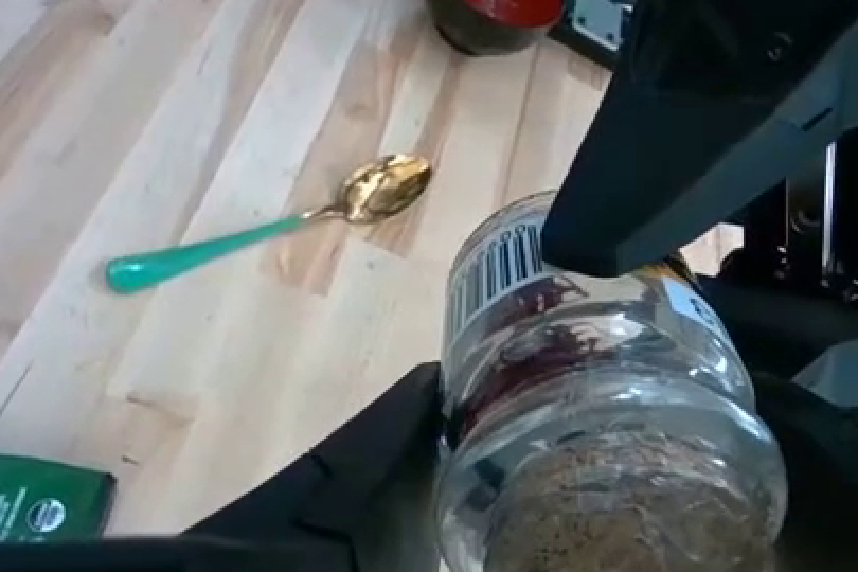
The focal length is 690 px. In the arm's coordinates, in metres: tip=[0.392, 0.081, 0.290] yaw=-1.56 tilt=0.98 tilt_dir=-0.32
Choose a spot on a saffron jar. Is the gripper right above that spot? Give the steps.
Saffron jar: at (596, 433)
Spot straight below the gripper: (597, 400)
Error right in the picture ≈ -0.019 m
Error up in the picture ≈ -0.018 m
Picture right, in the arm's axes = (cos(yaw), sin(yaw)) = (cos(-1.56), sin(-1.56)) = (0.011, -1.000)
Picture up, in the arm's axes = (-sin(yaw), cos(yaw)) = (1.000, 0.011)
Move = error right × picture right + error up × picture up = -0.019 × (0.011, -1.000) + (-0.018) × (1.000, 0.011) = (-0.018, 0.019) m
New position = tip + move = (0.392, 0.081) + (-0.018, 0.019) = (0.374, 0.100) m
Distance to move = √((-0.018)² + 0.019²) = 0.026 m
Lined up (within 0.02 m)? 0.026 ≥ 0.02, so no
